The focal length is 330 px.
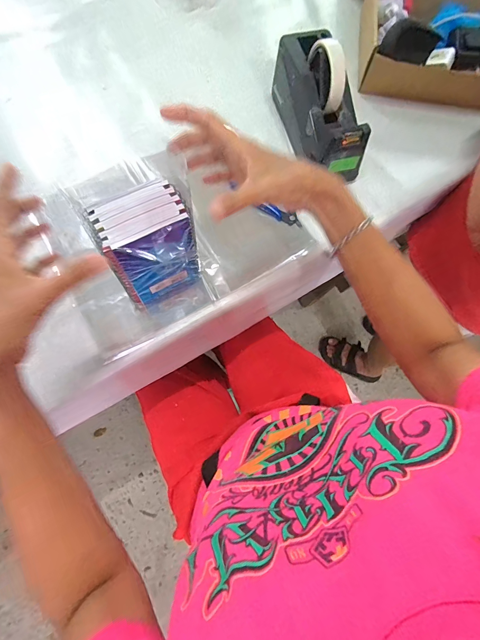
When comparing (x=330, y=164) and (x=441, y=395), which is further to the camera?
(x=330, y=164)

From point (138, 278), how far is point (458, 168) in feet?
1.67

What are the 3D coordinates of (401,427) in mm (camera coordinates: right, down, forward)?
(125, 83, 258)

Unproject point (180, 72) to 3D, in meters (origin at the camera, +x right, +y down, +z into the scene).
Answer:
(-0.100, -0.418, 0.563)

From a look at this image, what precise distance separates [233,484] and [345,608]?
0.14 metres

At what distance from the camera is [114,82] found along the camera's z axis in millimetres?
560

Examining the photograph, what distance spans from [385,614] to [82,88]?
2.387ft

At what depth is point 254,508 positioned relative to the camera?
0.25 meters

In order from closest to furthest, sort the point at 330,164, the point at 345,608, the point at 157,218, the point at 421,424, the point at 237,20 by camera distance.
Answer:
the point at 345,608, the point at 421,424, the point at 157,218, the point at 330,164, the point at 237,20

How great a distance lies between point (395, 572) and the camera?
165 millimetres

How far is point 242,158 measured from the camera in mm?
318

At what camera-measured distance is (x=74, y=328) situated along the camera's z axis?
41.9 cm

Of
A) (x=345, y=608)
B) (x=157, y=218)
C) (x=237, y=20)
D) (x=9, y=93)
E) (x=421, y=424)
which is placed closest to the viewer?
(x=345, y=608)

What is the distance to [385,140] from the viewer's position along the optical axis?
1.784 feet

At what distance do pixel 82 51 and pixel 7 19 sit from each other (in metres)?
0.15

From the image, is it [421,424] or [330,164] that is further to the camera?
[330,164]

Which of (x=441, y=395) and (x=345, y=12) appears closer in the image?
(x=441, y=395)

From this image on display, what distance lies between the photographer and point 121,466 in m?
1.10

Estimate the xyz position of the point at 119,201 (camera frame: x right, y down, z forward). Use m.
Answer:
(-0.122, -0.120, 0.338)

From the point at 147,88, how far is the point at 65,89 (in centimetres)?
13.0

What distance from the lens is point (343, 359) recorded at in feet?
3.96

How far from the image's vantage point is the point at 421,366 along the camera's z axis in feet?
1.14

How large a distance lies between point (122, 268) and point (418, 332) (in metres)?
0.31
